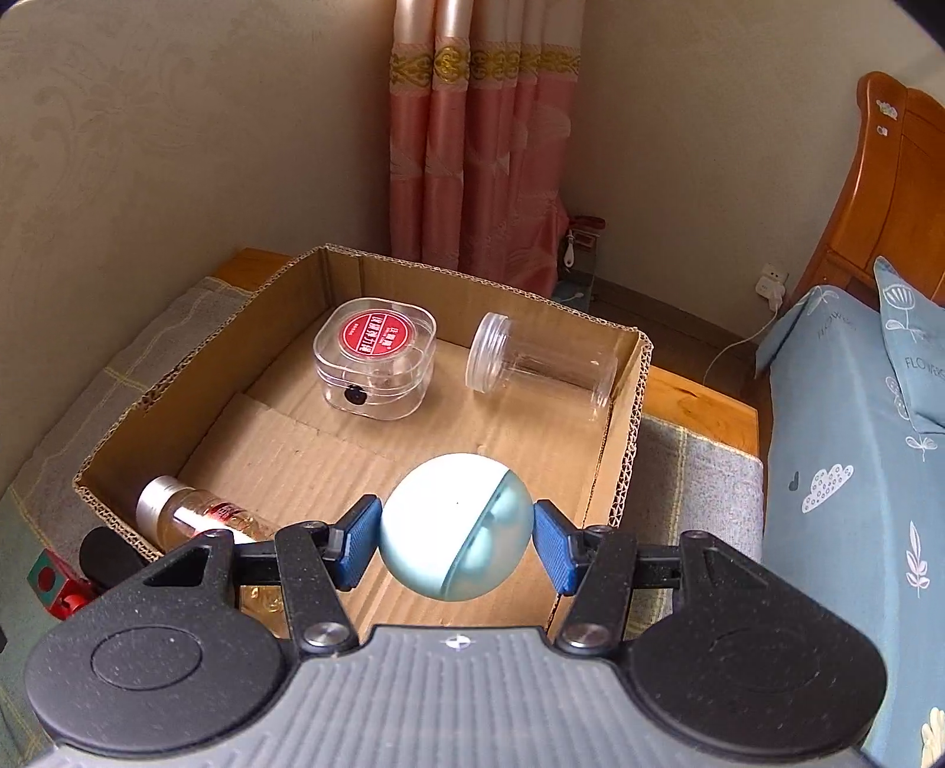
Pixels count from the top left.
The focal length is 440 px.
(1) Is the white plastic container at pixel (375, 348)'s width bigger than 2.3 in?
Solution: Yes.
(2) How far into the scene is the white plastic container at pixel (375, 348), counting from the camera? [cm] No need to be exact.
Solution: 27 cm.
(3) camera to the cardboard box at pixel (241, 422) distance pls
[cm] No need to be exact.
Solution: 27 cm.
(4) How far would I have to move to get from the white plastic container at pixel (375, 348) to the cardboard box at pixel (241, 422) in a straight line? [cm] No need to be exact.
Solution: 10 cm.
